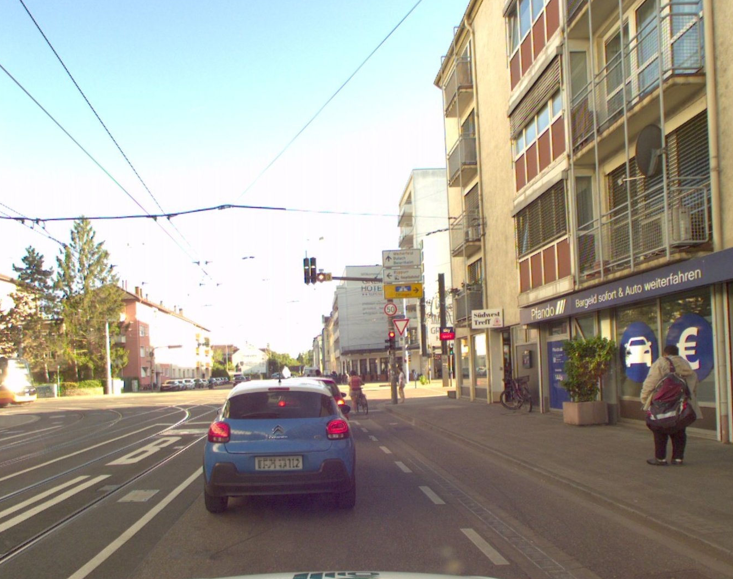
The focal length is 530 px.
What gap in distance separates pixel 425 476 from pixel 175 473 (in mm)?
3879

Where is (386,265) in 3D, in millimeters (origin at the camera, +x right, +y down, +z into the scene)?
(757, -964, 23859)

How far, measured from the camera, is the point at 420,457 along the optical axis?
9324 mm

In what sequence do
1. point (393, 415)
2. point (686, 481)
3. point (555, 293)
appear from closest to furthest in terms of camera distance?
1. point (686, 481)
2. point (555, 293)
3. point (393, 415)

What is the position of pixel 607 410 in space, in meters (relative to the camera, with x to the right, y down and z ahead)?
(5.10, 2.57, 11.48)

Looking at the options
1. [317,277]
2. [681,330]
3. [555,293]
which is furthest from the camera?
[317,277]

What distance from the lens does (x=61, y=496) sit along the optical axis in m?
6.35

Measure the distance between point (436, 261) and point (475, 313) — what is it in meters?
46.8

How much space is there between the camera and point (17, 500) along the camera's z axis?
6281 mm

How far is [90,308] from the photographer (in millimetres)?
61072

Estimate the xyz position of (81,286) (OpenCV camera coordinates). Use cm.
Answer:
(-3287, -32, 5964)

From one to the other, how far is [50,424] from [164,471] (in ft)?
45.0

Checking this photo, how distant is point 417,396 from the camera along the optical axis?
95.3ft

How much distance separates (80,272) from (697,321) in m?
61.5

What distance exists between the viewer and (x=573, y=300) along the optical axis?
12457 mm

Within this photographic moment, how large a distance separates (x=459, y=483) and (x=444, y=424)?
6.15 meters

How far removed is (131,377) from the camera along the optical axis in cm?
6459

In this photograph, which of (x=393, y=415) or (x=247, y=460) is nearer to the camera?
(x=247, y=460)

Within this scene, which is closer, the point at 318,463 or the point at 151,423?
the point at 318,463

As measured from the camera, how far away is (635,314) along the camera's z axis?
39.2 feet

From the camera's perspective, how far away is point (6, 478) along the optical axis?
7751 mm

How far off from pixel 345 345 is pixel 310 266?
168 ft

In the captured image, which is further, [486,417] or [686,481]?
[486,417]
